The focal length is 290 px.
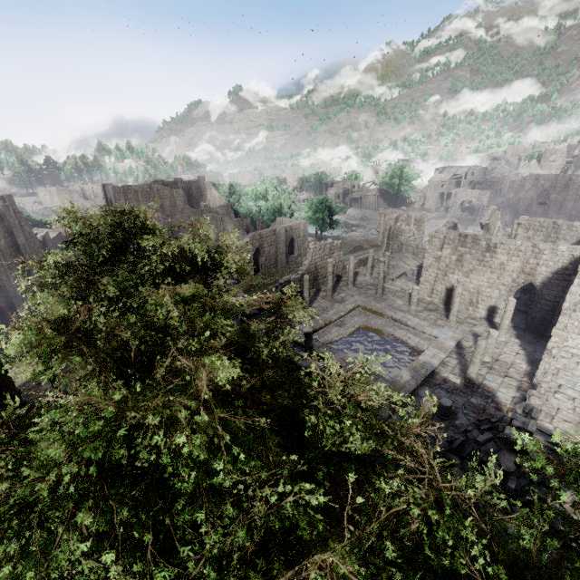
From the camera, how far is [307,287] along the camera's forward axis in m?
26.1

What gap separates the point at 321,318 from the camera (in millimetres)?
25141

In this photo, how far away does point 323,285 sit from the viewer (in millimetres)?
31750

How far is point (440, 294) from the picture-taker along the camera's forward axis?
2734 centimetres

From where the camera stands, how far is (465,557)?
3387mm

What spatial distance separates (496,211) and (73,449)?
43.5 metres

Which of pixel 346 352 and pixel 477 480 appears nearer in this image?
pixel 477 480

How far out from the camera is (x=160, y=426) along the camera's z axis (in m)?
3.58

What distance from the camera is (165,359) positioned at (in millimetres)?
7219

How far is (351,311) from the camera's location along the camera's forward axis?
2655 cm

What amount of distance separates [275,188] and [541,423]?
5584 centimetres

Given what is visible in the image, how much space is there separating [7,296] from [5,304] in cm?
79

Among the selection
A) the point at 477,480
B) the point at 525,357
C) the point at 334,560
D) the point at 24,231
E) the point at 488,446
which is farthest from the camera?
the point at 24,231

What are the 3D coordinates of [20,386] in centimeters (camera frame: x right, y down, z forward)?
(-2060, 737, 2216)

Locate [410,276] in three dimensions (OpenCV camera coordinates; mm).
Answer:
(13962, -1528, 33719)

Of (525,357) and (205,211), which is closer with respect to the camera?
(525,357)

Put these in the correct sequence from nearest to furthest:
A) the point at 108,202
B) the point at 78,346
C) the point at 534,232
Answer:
the point at 78,346, the point at 534,232, the point at 108,202

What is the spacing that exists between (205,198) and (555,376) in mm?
61180

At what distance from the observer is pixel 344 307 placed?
87.7 ft

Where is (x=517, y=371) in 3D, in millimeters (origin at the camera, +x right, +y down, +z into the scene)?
(14788, 5283, 18891)

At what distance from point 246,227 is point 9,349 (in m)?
51.4

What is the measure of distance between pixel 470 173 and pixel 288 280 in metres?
72.1

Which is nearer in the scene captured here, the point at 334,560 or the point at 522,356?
the point at 334,560
